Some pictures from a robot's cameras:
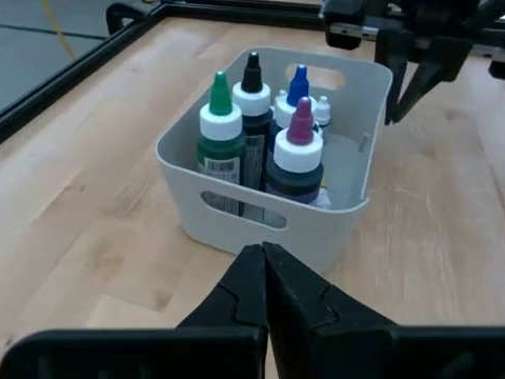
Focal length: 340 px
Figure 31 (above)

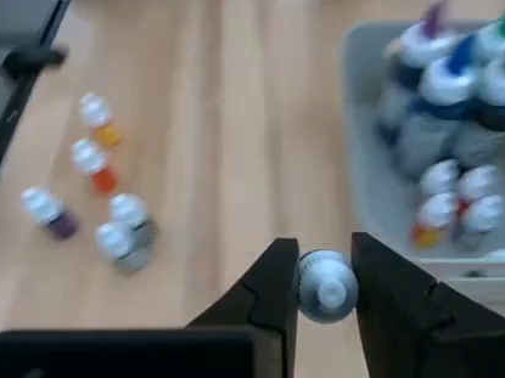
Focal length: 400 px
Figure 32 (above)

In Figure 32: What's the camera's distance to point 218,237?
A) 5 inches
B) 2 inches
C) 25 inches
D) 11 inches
D)
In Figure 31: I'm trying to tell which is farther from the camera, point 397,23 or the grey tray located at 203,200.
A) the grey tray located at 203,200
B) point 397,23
B)
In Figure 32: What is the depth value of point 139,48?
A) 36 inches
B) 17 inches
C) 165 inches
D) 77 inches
B)
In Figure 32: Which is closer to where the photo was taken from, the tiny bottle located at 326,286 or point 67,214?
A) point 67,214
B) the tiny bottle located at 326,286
B)
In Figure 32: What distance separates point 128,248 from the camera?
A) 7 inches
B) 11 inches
B)
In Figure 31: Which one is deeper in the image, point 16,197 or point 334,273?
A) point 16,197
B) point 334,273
A)
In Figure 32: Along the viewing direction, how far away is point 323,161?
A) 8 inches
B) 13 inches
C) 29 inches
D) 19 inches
B)
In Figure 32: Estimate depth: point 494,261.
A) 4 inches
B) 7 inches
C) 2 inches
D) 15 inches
B)
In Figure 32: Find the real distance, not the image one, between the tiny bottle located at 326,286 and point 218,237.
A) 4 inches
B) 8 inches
B)
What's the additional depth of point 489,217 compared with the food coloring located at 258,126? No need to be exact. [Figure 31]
2 inches.
